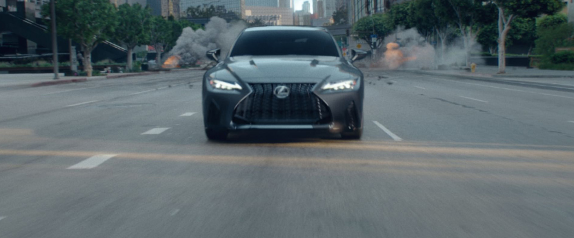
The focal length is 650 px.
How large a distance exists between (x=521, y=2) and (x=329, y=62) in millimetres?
30362

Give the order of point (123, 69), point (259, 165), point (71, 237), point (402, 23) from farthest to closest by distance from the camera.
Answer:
point (402, 23) → point (123, 69) → point (259, 165) → point (71, 237)

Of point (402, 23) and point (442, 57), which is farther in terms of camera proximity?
point (402, 23)

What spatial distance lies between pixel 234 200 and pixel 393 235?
1512 millimetres

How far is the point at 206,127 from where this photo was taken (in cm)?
841

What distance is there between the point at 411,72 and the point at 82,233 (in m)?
47.8

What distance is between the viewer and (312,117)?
794 cm

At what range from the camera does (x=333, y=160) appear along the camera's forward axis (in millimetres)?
7324

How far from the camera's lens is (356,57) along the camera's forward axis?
410 inches

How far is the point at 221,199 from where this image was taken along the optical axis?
212 inches

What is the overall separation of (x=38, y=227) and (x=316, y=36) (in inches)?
248

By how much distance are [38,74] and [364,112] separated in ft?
133

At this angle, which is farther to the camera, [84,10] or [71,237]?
[84,10]

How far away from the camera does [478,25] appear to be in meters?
47.2

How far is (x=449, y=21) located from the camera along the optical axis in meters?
48.0

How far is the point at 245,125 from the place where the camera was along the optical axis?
7.91 metres

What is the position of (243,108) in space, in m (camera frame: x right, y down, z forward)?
(-0.52, -0.12, 7.90)

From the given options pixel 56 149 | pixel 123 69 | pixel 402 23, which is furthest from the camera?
pixel 402 23

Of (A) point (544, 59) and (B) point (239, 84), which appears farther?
(A) point (544, 59)

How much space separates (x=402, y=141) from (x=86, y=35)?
3806cm

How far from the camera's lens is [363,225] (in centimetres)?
459

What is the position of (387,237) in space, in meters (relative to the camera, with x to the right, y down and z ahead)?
(0.66, 0.78, 4.29)

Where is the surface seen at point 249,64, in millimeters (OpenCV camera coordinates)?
(-488, -712, 8570)
